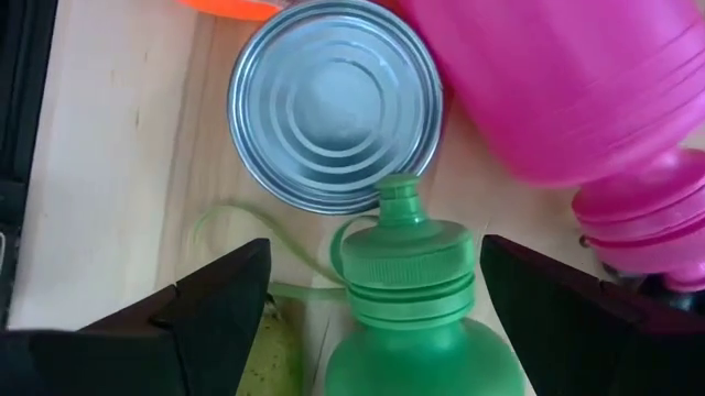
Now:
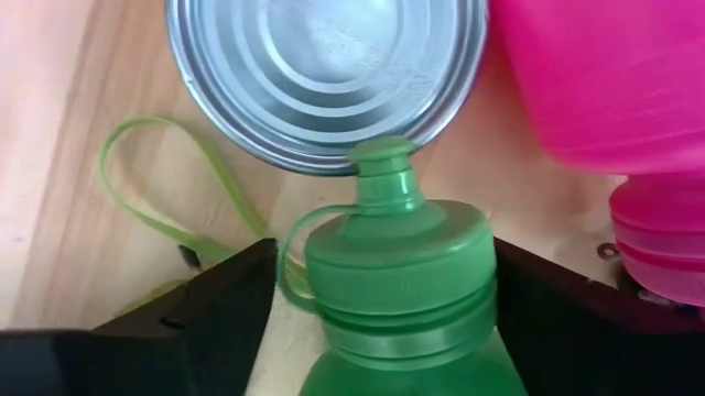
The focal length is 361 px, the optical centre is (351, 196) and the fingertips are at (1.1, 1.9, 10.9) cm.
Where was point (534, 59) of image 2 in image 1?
[484, 114]
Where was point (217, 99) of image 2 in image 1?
[269, 175]
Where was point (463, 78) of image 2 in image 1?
[433, 131]
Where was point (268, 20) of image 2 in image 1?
[294, 117]
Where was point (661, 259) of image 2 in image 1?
[619, 241]
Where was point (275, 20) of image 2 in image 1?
[299, 116]
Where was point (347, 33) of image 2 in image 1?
[346, 115]
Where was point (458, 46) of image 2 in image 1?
[426, 110]
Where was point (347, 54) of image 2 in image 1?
[350, 128]
